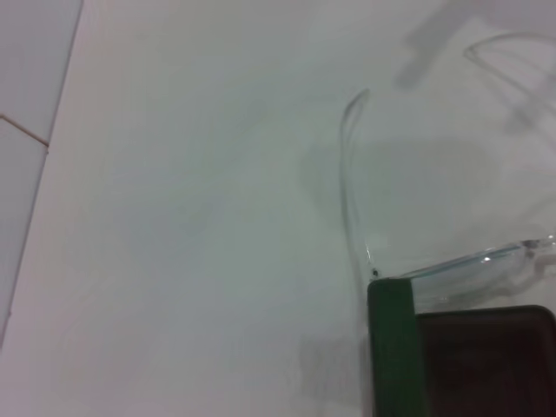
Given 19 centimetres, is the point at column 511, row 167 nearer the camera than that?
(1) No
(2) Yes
1
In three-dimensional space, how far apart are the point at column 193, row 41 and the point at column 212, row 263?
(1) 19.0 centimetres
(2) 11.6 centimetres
1
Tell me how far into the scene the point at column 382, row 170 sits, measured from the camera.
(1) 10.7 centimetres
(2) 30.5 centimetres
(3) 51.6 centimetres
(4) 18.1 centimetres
2
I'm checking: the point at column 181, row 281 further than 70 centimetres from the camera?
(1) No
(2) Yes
1
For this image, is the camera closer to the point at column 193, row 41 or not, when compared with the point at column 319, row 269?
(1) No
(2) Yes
1
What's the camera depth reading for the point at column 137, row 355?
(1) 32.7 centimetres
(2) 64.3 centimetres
1
